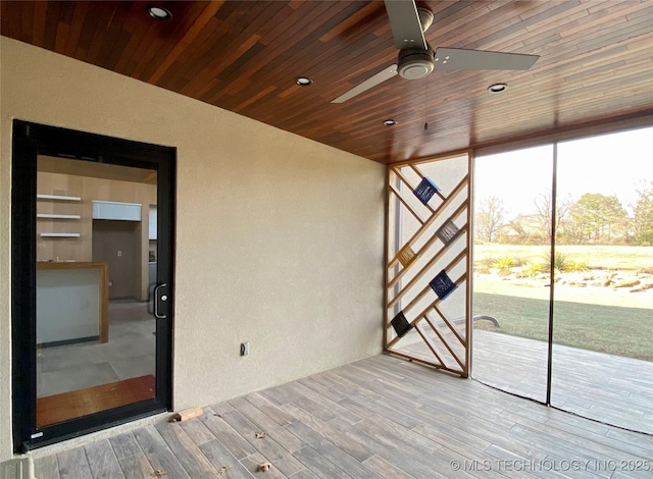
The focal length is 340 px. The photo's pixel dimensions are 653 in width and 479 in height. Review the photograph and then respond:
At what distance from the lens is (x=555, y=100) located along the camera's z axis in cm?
262

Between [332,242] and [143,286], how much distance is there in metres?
2.10

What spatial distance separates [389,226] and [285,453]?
125 inches

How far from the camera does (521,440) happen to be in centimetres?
267

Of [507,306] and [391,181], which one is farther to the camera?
[507,306]

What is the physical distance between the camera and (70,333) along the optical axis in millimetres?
2648

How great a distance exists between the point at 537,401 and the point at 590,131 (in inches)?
103

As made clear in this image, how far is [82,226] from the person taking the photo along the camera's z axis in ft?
8.46

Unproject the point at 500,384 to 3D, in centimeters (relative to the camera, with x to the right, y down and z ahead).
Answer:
(192, 161, 374)

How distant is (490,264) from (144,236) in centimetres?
461

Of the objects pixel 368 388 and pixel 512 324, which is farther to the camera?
pixel 512 324

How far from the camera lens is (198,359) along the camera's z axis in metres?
3.08

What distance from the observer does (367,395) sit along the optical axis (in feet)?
11.3

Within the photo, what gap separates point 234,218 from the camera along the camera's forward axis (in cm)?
328

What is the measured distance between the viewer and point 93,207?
2605mm

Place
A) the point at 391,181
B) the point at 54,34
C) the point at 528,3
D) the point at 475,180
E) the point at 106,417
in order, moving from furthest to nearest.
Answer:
the point at 391,181 → the point at 475,180 → the point at 106,417 → the point at 54,34 → the point at 528,3

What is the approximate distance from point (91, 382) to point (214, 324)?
1019 millimetres

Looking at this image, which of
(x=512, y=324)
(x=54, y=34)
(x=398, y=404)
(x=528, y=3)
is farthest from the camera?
(x=512, y=324)

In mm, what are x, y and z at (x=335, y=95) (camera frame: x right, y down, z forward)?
(70, -1163, 2723)

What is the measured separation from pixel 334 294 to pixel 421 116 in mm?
2253

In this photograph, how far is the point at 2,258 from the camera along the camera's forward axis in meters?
2.21

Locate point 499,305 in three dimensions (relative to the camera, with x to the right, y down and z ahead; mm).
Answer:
(3125, 1189, 6109)
